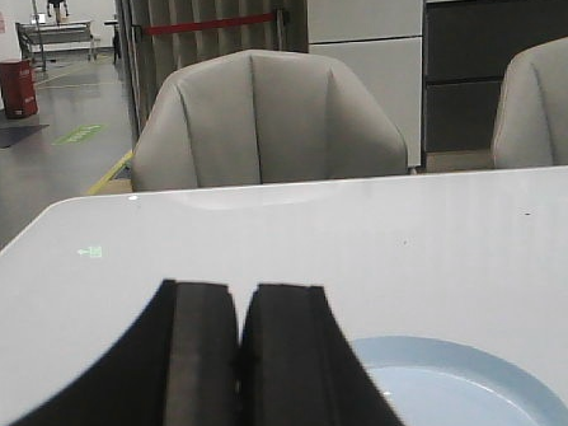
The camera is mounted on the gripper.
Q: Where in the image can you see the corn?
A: I can't see the corn here.
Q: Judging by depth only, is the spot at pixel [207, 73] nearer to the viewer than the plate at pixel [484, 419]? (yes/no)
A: No
